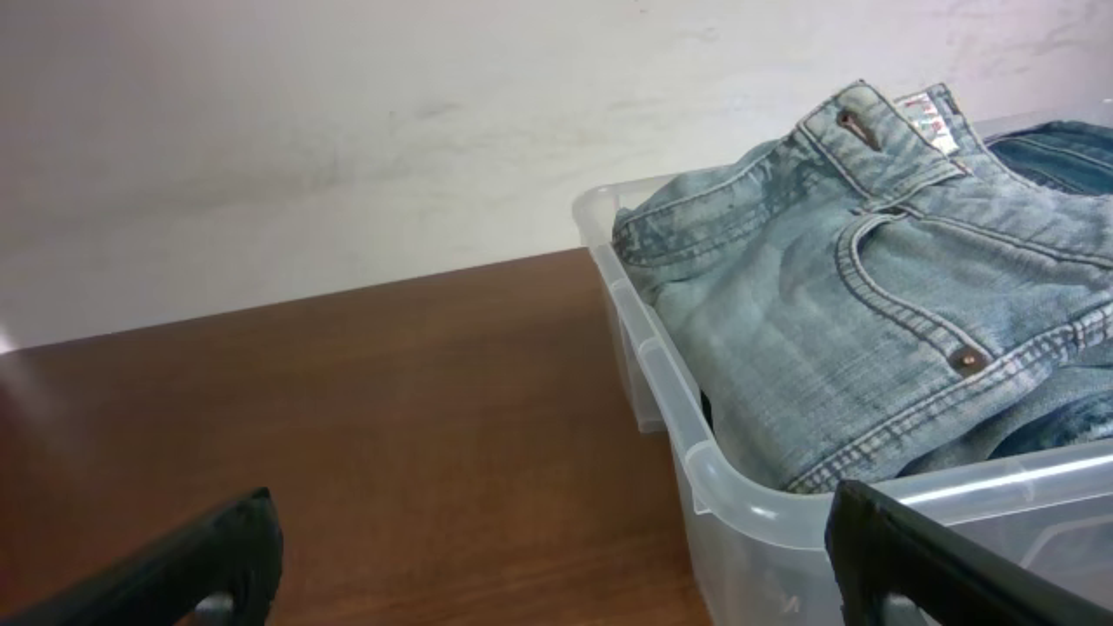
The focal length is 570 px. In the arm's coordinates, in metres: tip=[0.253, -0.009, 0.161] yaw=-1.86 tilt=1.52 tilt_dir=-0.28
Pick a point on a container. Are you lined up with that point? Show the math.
Container: at (1026, 503)
Going straight down, the gripper lands: below the picture
Gap right in the picture ≈ 0.107 m
Gap up in the picture ≈ 0.028 m
Picture right, in the arm's axes = (cos(yaw), sin(yaw)) = (cos(-1.86), sin(-1.86)) = (-0.285, -0.958)
Picture up, in the arm's axes = (-sin(yaw), cos(yaw)) = (0.958, -0.285)
Move = gap right × picture right + gap up × picture up = 0.107 × (-0.285, -0.958) + 0.028 × (0.958, -0.285) = (-0.004, -0.110) m
New position = tip + move = (0.253, -0.009) + (-0.004, -0.110) = (0.249, -0.119) m
Distance to move = √((-0.004)² + (-0.110)²) = 0.110 m
Lined up (within 0.02 m)? 0.110 ≥ 0.02, so no
